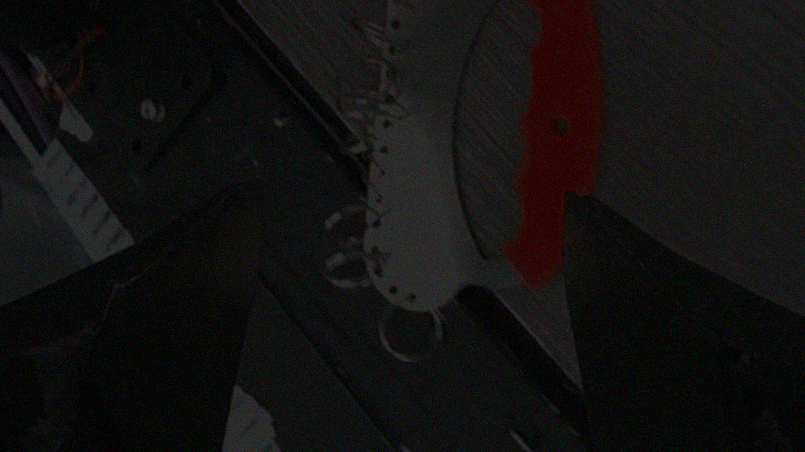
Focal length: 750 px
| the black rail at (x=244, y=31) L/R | left |
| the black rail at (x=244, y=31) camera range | 340 mm |
